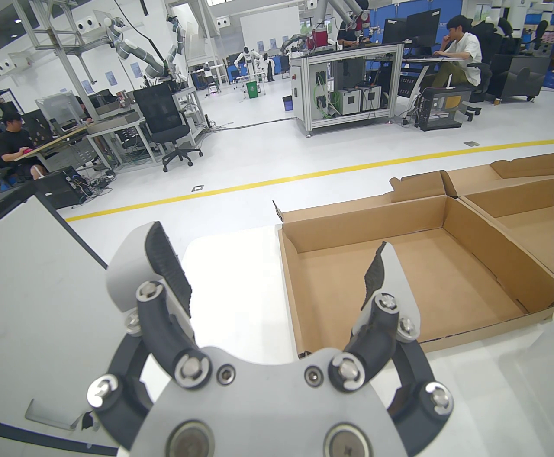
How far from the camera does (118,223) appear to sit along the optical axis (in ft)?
6.826

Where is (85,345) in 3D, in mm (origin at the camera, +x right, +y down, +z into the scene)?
(-387, 239, 406)

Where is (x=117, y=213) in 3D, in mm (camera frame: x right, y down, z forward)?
(-1708, -206, 2247)

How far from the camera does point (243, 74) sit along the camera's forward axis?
19.331 ft

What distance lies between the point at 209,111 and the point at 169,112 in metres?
2.595

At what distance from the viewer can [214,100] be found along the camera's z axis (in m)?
5.713

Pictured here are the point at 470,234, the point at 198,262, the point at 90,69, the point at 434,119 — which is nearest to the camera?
the point at 470,234

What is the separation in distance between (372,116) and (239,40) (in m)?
4.835

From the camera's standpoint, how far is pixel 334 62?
281.3 cm

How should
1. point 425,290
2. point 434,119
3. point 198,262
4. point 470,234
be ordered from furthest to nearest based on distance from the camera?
point 434,119 > point 198,262 > point 470,234 > point 425,290

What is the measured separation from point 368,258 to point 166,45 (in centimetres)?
533.1

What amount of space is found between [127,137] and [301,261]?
447.4cm

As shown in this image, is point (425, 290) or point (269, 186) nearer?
point (425, 290)

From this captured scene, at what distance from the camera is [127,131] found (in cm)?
349.1

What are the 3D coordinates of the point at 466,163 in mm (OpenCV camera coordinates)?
(1880, -658, 1863)

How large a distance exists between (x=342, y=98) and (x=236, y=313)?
3.310 metres

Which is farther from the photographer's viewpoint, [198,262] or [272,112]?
[272,112]

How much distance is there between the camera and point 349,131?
284.5 centimetres

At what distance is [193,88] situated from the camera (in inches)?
150.36

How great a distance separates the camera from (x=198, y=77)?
5.874 m

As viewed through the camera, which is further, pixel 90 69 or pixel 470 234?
pixel 90 69

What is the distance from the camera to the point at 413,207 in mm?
374

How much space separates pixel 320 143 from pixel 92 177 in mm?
3620
